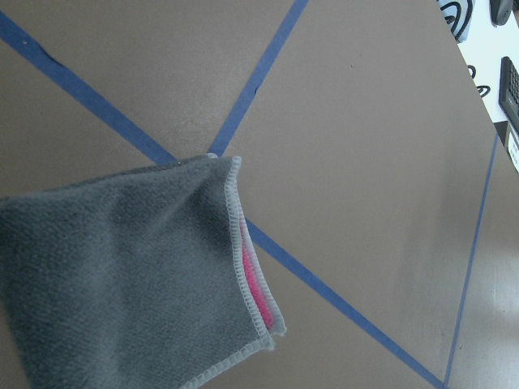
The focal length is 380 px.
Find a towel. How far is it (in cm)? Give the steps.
Pixel: (134, 288)
Edges: (7, 313), (256, 258)
Apparent size = sqrt((256 - 7)^2 + (313 - 258)^2) = 255 px
Actual size ≈ 12.8 cm
Distance = focal length * actual size / apparent size = 380 * 12.8 / 255 = 19.1 cm
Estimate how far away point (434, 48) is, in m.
0.42
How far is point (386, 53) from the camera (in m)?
0.35
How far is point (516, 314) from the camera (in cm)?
56.4
